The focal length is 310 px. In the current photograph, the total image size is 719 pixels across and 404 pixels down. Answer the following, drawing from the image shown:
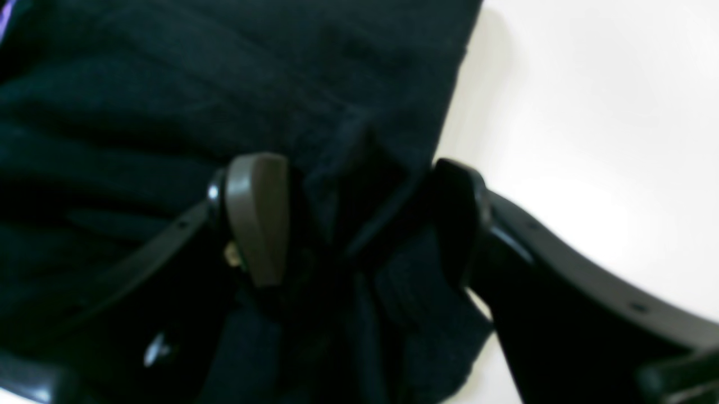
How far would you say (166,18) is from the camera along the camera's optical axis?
0.124 meters

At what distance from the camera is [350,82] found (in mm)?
121

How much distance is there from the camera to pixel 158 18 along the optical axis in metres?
0.124

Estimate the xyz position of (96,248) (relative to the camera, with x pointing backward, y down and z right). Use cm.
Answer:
(-12.5, 1.9, -10.8)

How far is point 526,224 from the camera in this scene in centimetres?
7.6

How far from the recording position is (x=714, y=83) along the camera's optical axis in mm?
119

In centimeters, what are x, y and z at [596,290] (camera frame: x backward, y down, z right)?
(-5.5, 1.6, 4.2)

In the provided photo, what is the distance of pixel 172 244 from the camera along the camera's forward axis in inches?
2.81

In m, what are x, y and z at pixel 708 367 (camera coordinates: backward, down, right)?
(-0.040, 0.022, 0.047)

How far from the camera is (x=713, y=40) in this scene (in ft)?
0.387

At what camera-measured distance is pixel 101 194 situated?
0.403 feet

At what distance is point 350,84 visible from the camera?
4.75 inches
